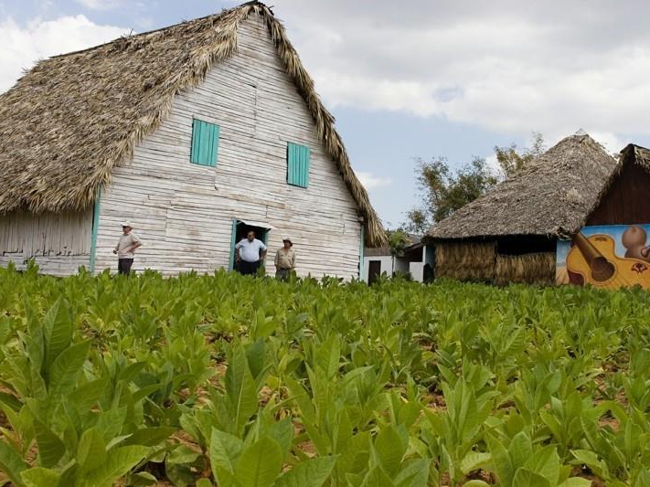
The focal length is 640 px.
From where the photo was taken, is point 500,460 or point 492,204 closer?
point 500,460

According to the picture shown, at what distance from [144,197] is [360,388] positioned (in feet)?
41.9

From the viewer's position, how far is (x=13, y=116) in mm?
18222

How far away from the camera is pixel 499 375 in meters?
3.03

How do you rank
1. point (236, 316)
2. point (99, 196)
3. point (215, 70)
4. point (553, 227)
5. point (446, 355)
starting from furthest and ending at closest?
1. point (553, 227)
2. point (215, 70)
3. point (99, 196)
4. point (236, 316)
5. point (446, 355)

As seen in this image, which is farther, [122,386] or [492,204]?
[492,204]

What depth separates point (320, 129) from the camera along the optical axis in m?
17.5

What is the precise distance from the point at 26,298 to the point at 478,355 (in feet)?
8.96

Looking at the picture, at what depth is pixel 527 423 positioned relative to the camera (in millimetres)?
1995

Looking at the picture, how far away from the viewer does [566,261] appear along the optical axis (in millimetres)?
22876

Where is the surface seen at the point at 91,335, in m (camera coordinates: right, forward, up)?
(-1.43, 3.92, -0.57)

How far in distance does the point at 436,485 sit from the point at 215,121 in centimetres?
1460

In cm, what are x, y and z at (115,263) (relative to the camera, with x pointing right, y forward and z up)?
(-450, 1371, -43)

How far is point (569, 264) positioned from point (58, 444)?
23.4 metres

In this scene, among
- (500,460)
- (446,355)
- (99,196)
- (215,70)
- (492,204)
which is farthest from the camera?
(492,204)

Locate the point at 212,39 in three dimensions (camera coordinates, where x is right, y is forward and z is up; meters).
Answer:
(-2.66, 15.11, 4.83)

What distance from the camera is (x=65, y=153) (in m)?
14.0

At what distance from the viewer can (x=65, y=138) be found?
14.8 metres

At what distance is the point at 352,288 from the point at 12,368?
5806 mm

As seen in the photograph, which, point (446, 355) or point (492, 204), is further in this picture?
point (492, 204)

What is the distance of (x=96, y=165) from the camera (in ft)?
41.2

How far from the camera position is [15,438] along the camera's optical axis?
1917mm

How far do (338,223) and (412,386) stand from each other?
51.6ft
